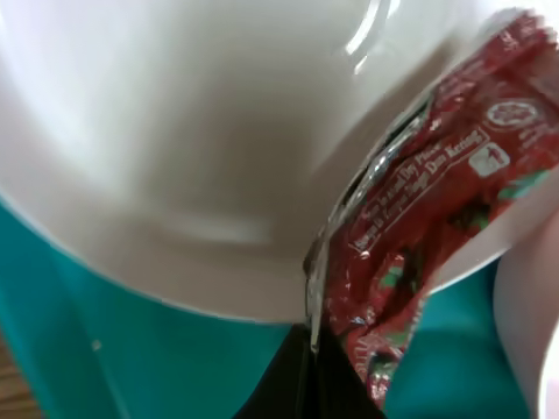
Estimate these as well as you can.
Is point column 28, row 370 farther from the camera than point column 516, row 257, or is it the other way around?
=> My answer is point column 28, row 370.
Is point column 209, row 214 farther from the camera than point column 345, row 357, or is it the other way around?
=> My answer is point column 209, row 214.
Is the white plate seen at column 171, row 139 farther from the camera than point column 496, row 391, or is it the other way around?
=> My answer is point column 496, row 391.
I'd like the distance from the camera to point column 318, row 26.
=> Approximately 10.4cm.
